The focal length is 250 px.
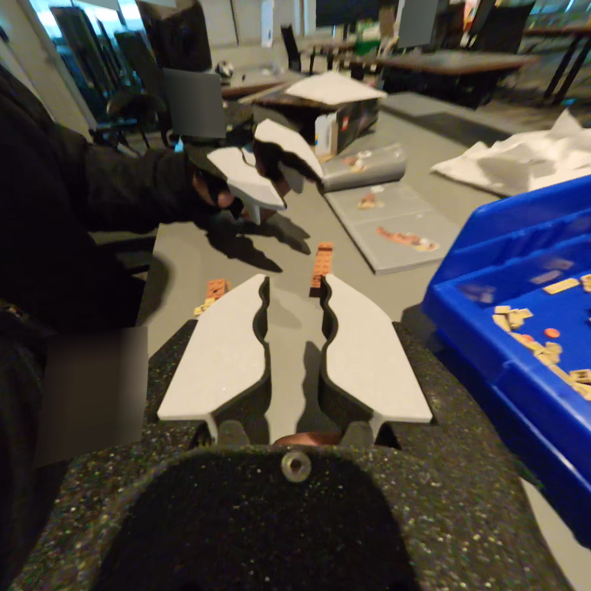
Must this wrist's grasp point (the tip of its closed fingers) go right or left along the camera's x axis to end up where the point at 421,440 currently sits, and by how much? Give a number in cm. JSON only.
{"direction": "right", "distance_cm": 3.0}

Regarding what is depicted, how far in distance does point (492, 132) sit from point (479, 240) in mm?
572

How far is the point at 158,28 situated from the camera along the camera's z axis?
179 mm

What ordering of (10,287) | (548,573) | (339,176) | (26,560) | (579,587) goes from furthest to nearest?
(339,176) > (10,287) > (26,560) > (579,587) > (548,573)

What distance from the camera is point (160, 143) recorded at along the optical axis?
303.3cm

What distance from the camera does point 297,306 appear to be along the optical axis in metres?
0.24

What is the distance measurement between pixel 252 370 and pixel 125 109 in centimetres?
70.8

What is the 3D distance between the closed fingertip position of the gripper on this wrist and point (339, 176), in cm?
28.5

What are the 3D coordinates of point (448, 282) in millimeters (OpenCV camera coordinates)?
(107, -9, 172)

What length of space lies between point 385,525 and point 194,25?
30.2cm

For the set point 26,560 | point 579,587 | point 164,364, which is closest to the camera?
point 164,364

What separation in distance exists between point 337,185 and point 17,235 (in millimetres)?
353

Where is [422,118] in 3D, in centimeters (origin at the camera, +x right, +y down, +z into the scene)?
(32.5, -45.2, 63.2)

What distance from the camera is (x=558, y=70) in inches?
129.14

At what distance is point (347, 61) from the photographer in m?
3.14

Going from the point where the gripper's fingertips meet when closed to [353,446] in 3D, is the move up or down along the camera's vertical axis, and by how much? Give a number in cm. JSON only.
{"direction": "down", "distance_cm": 4.2}

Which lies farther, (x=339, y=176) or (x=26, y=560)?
(x=339, y=176)

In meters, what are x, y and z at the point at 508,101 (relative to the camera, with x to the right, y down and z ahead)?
(3.187, -2.901, 3.707)

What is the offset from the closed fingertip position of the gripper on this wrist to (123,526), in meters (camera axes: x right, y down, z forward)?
(-0.029, 0.048, -0.102)

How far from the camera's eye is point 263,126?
0.24m

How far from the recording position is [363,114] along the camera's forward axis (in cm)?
53.6

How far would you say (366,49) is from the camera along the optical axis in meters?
3.31

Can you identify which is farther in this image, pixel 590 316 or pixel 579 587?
pixel 590 316

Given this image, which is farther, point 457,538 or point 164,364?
point 164,364

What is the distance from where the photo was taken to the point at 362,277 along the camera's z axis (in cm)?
25.8

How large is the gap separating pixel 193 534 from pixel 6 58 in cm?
370.0

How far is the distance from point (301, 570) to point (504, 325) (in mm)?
232
